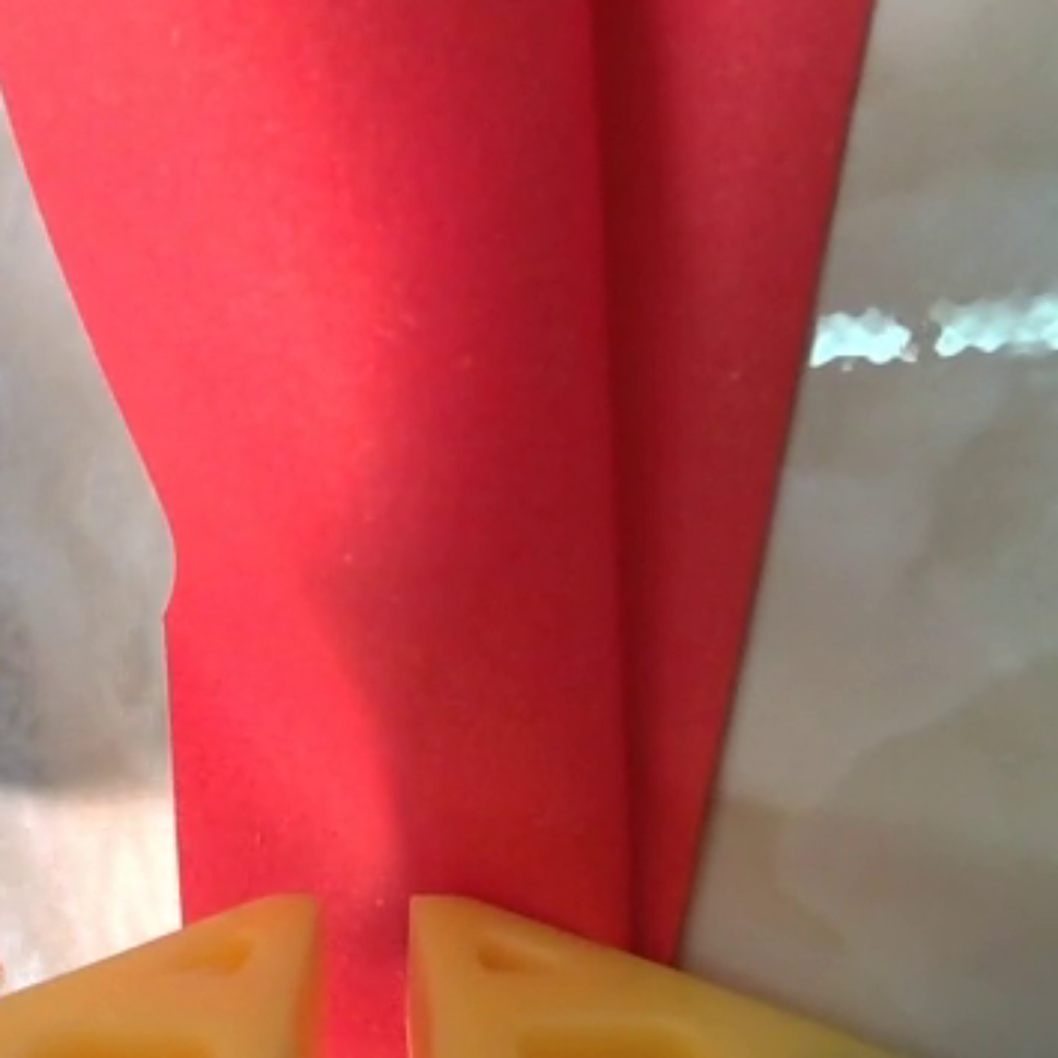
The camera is 6.1 centimetres above the table.
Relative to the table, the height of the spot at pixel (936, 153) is 0.0 centimetres.
